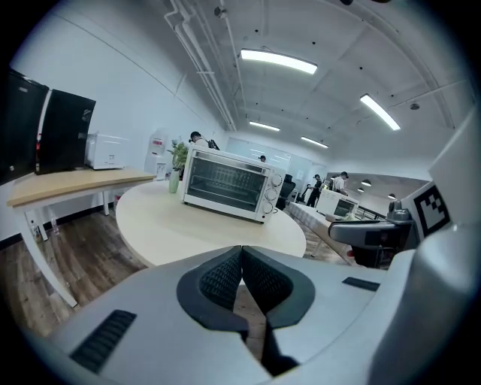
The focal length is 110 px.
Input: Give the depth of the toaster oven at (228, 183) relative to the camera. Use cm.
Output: 50.3 cm
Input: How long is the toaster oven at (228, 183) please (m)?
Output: 0.434 m
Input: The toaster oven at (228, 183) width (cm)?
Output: 26.8 cm
